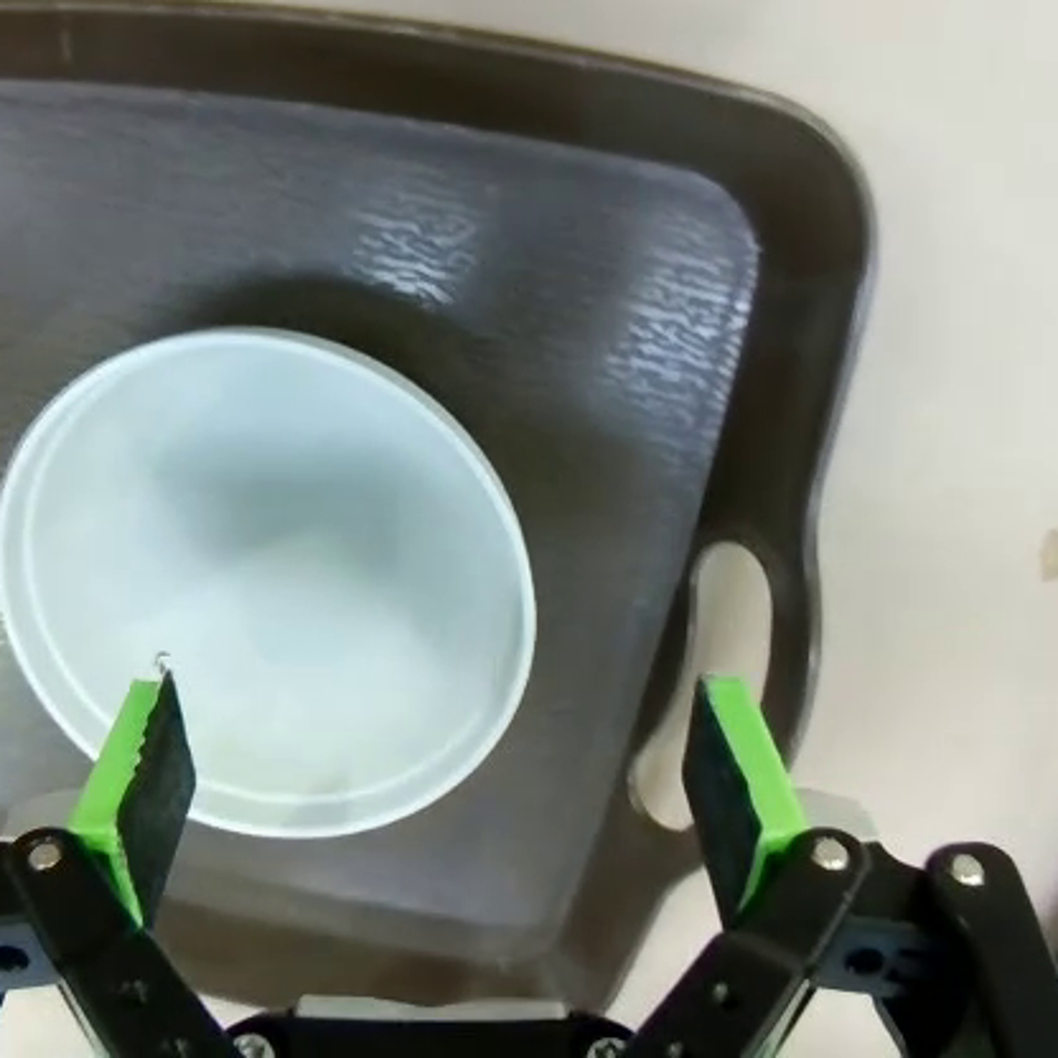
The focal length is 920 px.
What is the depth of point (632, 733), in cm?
24.8
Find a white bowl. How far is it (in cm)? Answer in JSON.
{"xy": [265, 576], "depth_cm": 23.1}
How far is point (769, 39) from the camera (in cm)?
18.9
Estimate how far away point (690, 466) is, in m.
0.22
